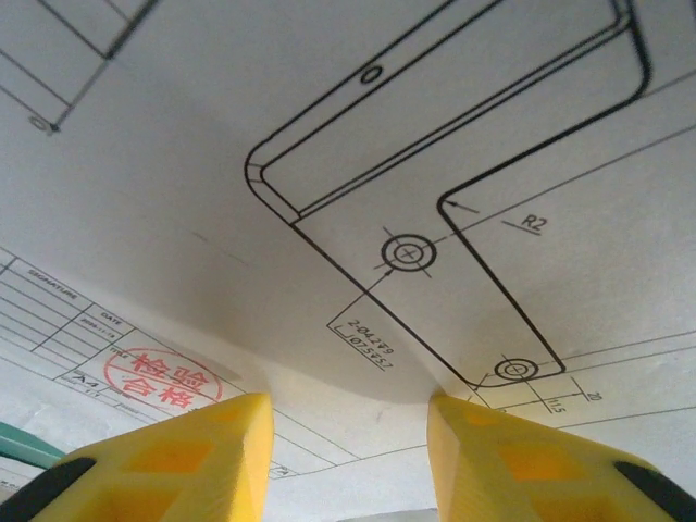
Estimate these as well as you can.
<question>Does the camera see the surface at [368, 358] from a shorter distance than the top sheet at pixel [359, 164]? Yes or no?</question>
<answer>No.</answer>
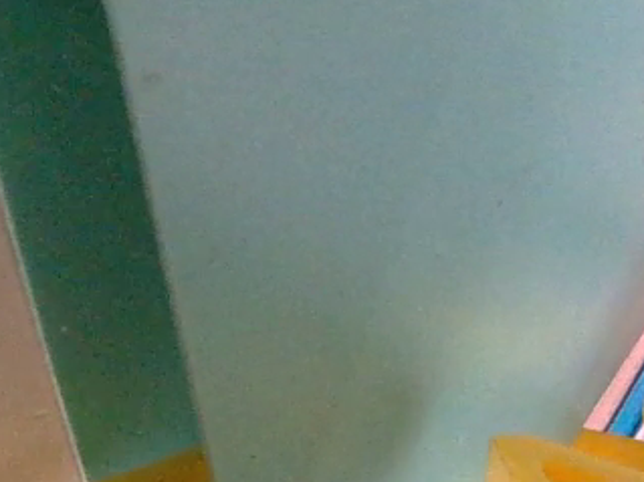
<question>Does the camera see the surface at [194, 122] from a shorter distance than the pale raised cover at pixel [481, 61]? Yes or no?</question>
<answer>Yes.</answer>
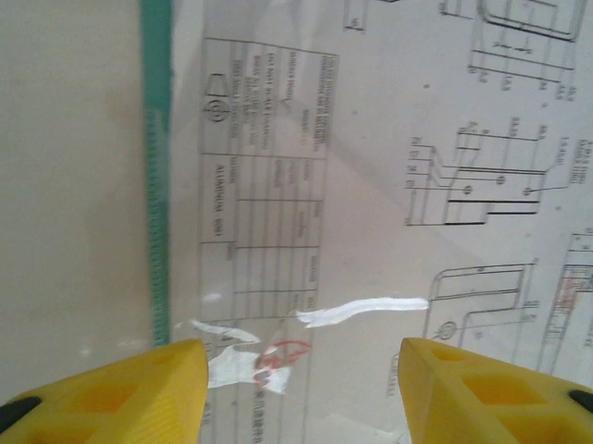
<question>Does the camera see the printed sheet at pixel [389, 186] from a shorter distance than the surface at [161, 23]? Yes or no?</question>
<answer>No.</answer>
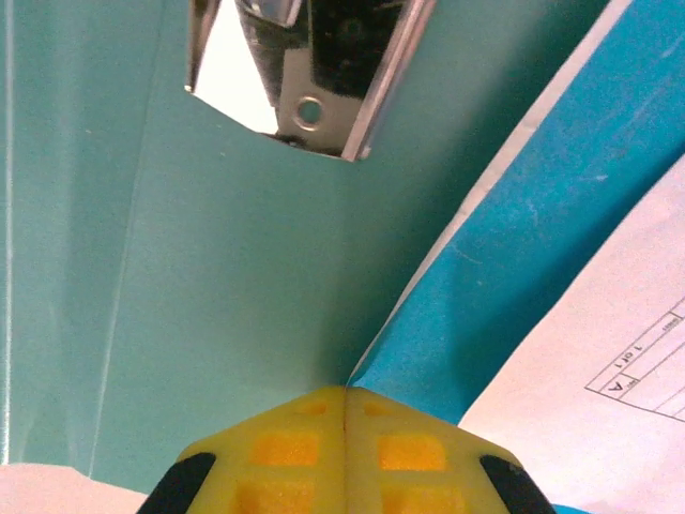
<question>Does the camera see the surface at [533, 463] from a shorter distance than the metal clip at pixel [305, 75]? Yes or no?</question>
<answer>No.</answer>
